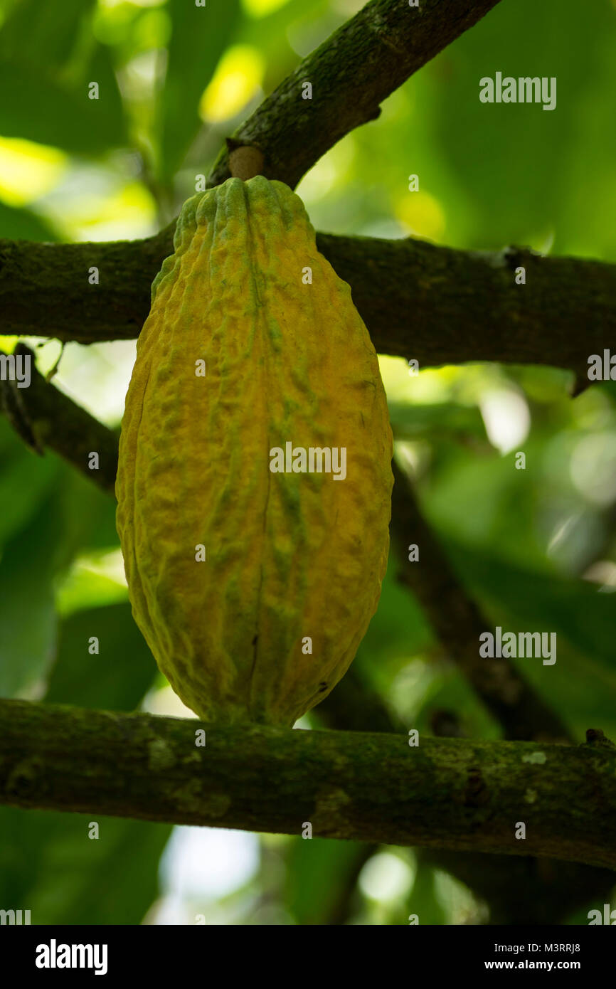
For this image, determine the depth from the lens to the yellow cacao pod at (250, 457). about 20.2 in
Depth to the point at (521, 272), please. about 29.2 in
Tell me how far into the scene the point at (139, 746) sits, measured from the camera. about 18.9 in
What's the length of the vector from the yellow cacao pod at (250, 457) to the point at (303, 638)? about 2.4 in
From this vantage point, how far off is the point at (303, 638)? about 20.2 in
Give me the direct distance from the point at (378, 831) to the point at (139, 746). about 3.2 in
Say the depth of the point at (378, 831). about 19.7 in
